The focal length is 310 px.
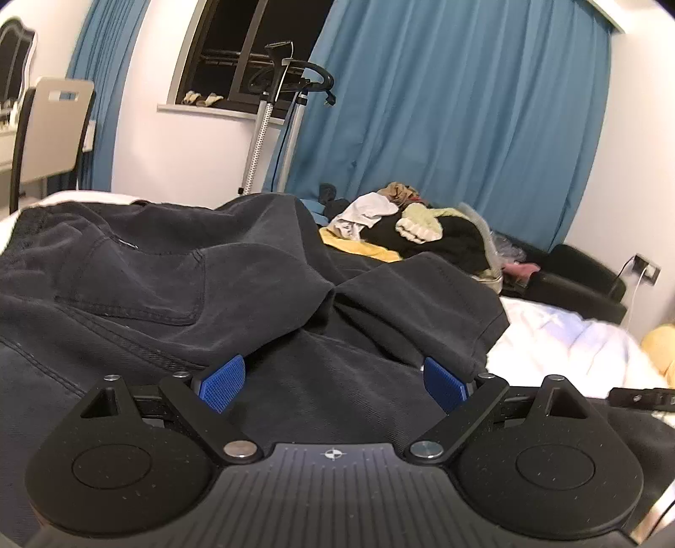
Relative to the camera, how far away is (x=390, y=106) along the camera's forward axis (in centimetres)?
129.5

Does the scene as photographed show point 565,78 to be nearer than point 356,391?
No

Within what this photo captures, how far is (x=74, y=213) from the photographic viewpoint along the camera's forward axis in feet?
0.991

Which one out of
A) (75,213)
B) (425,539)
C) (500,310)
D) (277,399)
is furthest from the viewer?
(500,310)

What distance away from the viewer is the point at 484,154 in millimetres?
1385

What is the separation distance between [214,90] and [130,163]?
1.974 ft

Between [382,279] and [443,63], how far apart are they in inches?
54.63

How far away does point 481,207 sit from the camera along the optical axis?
1.462m

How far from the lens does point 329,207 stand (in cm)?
136.8

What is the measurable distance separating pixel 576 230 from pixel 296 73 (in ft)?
5.766

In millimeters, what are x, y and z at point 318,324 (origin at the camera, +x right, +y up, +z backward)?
(-13, -42, -322)

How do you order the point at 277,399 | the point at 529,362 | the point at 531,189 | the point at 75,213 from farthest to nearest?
the point at 531,189
the point at 529,362
the point at 75,213
the point at 277,399

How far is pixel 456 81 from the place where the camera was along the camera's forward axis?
1.213m

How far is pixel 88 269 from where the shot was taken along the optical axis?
0.228m

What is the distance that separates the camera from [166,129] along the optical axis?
1.331m

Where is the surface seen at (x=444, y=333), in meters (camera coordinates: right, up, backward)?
(0.135, -0.060, -0.361)

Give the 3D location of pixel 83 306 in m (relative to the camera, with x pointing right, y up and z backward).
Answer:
(-0.217, -0.020, -0.215)

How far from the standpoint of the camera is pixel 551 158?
1.365 metres

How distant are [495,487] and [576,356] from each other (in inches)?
22.93

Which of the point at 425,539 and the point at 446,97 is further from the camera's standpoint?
the point at 446,97

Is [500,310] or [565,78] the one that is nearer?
[500,310]

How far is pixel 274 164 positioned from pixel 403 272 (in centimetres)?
91.6

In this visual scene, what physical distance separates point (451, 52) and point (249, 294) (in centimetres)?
158.4
